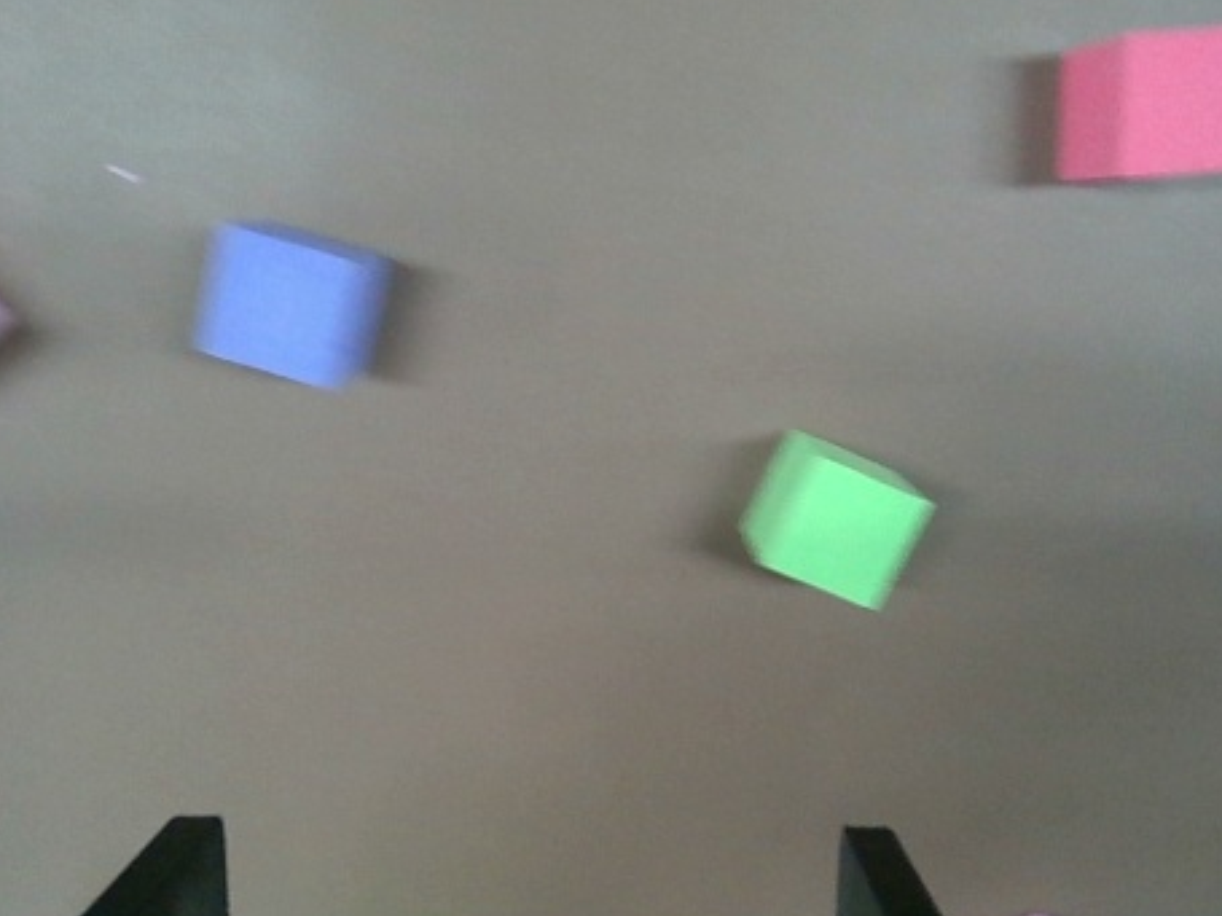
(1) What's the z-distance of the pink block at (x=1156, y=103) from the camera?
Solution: 18 inches
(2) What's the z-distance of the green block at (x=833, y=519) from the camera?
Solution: 20 inches
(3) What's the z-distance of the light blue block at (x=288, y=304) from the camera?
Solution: 18 inches
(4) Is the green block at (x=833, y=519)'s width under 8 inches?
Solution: Yes
